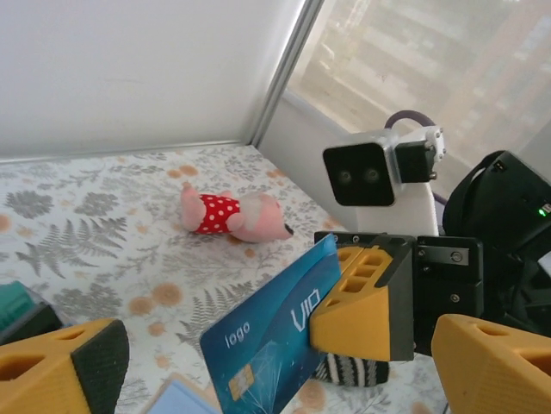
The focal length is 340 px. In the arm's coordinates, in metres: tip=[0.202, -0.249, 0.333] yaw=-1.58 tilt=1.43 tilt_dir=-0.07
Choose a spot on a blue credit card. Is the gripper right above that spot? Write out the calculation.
Blue credit card: pixel (275, 341)
Spot straight below the gripper: (235, 398)
Gap right in the picture ≈ 0.013 m
Gap up in the picture ≈ 0.023 m
Picture right, in the arm's axes = (cos(yaw), sin(yaw)) = (cos(-1.58), sin(-1.58)) = (-0.009, -1.000)
Picture up, in the arm's axes = (-sin(yaw), cos(yaw)) = (1.000, -0.009)
Move = gap right · picture right + gap up · picture up = 0.013 · (-0.009, -1.000) + 0.023 · (1.000, -0.009) = (0.023, -0.013) m
Goal = tip + move = (0.202, -0.249) + (0.023, -0.013) = (0.225, -0.262) m
Length of the move = √(0.023² + (-0.013)²) = 0.026 m
Lined up (within 0.02 m)? 0.026 ≥ 0.02, so no
